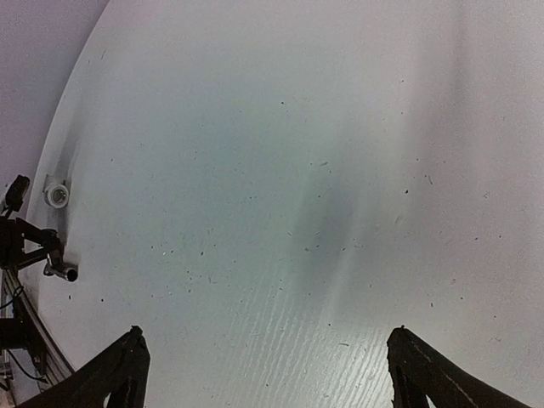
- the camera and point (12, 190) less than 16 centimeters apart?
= no
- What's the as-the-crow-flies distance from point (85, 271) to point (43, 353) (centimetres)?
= 22.7
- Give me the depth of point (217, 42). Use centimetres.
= 29.2
